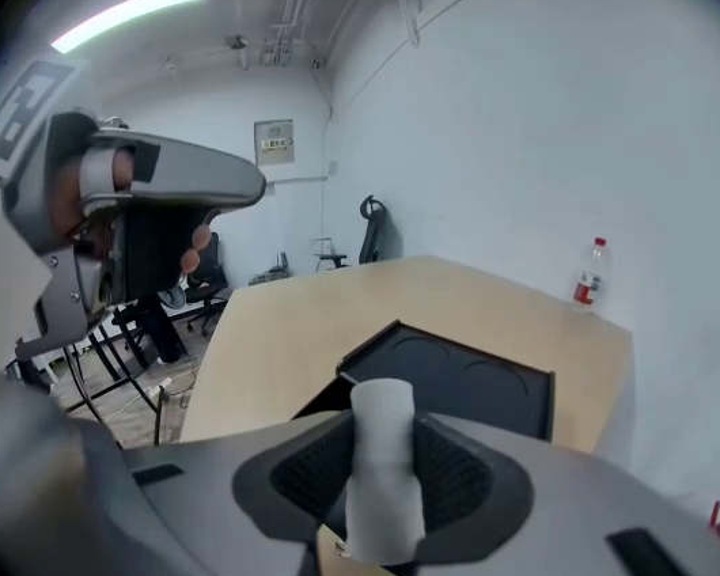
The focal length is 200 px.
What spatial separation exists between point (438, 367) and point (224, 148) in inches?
121.71

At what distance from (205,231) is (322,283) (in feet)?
2.19

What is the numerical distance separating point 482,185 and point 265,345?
3.141 feet

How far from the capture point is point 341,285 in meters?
0.76

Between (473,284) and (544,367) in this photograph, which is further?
(473,284)

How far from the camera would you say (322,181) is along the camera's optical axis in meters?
2.57

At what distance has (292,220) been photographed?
2.65m

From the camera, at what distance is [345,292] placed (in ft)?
2.27

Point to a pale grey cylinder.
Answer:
[385, 485]

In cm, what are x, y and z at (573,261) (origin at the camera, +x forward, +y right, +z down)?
(44.6, 66.3, -10.4)

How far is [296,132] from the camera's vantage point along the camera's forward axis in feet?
7.38

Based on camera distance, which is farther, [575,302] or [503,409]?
[575,302]

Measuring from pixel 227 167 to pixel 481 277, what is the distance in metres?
0.84

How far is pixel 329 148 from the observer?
241.6cm

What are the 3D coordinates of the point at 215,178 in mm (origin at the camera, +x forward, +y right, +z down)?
(106, -87, -66)

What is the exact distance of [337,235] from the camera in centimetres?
257.8

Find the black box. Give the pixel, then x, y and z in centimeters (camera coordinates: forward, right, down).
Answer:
(455,379), at (21.3, 11.4, 10.9)

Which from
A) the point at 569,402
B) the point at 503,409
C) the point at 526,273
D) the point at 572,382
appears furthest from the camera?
the point at 526,273

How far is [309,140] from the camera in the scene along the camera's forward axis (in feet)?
7.64
